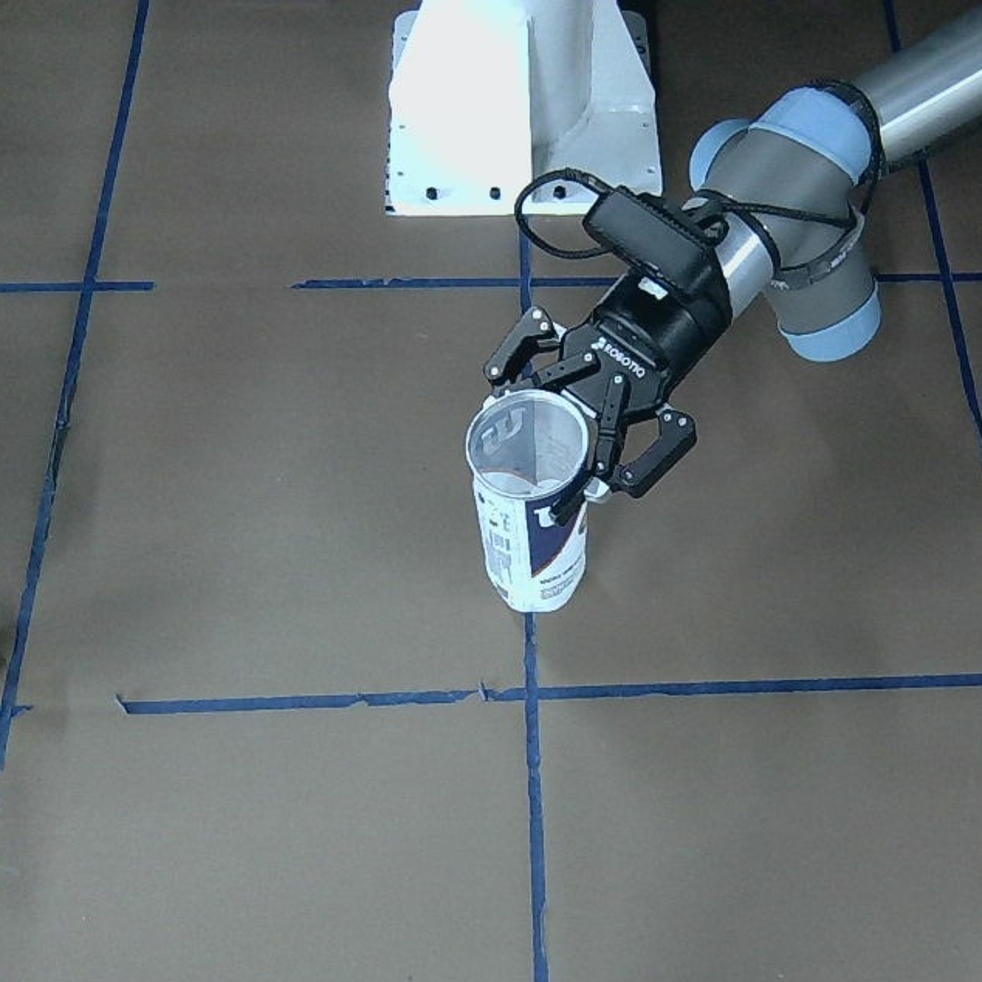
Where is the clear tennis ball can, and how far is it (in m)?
(527, 446), 0.738 m
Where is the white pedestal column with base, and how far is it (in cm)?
(490, 99), 100.4 cm
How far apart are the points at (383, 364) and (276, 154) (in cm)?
27.2
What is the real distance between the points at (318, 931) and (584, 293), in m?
0.594
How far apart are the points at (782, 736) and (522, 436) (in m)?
0.313
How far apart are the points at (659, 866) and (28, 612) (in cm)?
53.1
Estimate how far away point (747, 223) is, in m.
0.677
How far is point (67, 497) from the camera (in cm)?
88.5
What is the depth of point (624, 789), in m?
0.807
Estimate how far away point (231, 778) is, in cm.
79.9
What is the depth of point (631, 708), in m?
0.833
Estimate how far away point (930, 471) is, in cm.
93.0
